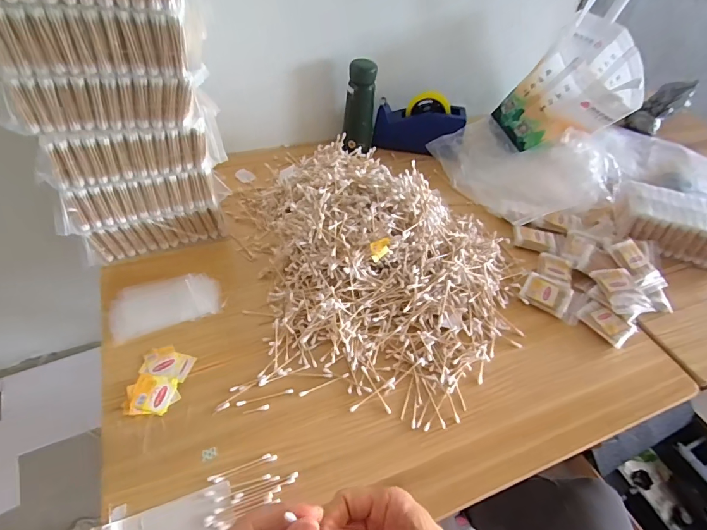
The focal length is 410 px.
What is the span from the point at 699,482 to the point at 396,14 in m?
1.255

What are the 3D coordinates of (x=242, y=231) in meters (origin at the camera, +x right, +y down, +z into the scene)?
(-0.203, -0.062, 0.757)

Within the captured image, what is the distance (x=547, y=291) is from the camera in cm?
67.5

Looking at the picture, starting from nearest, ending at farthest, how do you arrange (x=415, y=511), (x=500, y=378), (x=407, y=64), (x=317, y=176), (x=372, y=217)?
1. (x=415, y=511)
2. (x=500, y=378)
3. (x=372, y=217)
4. (x=317, y=176)
5. (x=407, y=64)

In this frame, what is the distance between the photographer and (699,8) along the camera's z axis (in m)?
1.195

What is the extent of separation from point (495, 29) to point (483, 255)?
59.9 cm

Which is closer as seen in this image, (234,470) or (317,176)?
(234,470)

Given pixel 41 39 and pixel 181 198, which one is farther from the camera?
pixel 181 198

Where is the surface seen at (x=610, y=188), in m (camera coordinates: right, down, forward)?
(0.539, -0.160, 0.867)

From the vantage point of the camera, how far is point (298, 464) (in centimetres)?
49.0

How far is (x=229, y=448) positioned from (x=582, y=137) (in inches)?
34.34

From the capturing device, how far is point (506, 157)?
3.006ft

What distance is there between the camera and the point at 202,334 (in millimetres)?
598

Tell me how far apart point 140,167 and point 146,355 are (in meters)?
0.262

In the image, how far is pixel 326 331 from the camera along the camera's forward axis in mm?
603

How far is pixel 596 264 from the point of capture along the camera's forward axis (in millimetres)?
740

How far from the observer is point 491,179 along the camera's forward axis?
34.73 inches

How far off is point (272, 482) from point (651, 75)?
1719 mm

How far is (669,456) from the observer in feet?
3.227

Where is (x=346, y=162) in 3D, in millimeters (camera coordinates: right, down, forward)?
(-14, -190, 769)

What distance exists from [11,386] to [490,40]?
1434 mm

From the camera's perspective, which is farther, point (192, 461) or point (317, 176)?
point (317, 176)

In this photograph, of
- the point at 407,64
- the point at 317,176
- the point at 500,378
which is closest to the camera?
the point at 500,378
